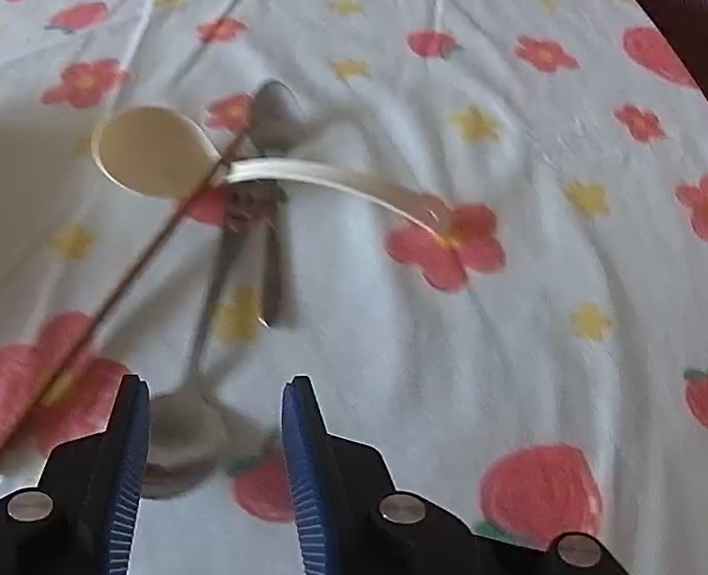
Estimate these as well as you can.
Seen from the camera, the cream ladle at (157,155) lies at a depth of 27 cm.
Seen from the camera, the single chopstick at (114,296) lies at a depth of 24 cm.
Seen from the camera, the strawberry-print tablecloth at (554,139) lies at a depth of 31 cm.
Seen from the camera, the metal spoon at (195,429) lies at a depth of 21 cm.
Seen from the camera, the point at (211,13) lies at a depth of 38 cm.
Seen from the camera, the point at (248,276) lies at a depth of 25 cm.
